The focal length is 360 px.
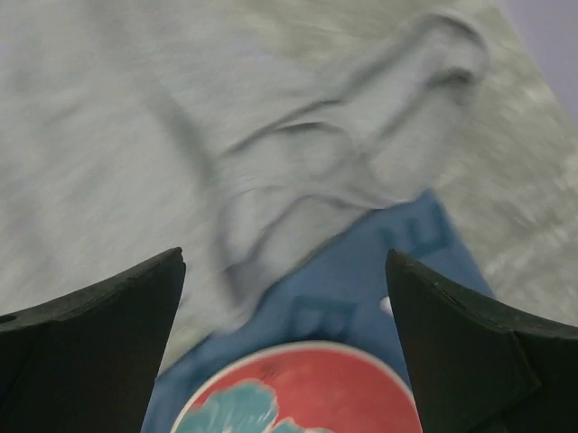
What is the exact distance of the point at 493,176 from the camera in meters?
0.296

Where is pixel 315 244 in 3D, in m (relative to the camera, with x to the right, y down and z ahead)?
(0.016, 0.024, 0.283)

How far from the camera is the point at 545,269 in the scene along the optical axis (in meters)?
0.321

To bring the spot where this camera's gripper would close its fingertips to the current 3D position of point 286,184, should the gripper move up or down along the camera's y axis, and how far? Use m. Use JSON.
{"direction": "up", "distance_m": 0.041}

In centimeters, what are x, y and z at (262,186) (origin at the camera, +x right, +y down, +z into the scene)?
(-2.5, -2.1, 26.8)

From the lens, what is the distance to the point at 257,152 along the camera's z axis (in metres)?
0.263

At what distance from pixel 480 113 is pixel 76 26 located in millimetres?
301

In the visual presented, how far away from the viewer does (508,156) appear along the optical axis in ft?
0.968

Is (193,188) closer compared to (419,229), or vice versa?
(193,188)

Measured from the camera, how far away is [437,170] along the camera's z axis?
0.942 feet

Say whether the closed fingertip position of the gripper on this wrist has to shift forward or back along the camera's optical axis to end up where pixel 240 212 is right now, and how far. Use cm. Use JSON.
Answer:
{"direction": "forward", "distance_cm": 11.9}

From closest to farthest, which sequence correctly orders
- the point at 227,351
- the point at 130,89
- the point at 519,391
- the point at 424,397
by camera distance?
the point at 519,391, the point at 424,397, the point at 130,89, the point at 227,351

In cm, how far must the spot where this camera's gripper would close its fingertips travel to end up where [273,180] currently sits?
12.7

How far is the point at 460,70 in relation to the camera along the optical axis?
275 millimetres

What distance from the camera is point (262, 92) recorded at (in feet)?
0.838

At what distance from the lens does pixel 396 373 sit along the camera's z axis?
0.985 ft

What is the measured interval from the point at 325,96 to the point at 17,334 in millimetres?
239

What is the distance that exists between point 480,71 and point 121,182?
285 mm

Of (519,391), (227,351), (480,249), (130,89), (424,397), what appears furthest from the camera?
(480,249)

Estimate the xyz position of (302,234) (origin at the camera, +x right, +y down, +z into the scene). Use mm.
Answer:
(5, 16, 279)

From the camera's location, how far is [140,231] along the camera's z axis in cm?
26.0

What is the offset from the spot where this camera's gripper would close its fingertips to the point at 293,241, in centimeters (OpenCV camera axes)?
(0.3, 0.2, 13.0)

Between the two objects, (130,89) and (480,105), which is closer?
(130,89)

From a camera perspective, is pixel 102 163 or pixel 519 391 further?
pixel 102 163

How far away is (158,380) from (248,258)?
0.383ft

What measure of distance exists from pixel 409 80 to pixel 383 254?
0.137 m

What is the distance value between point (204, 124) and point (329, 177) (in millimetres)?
100
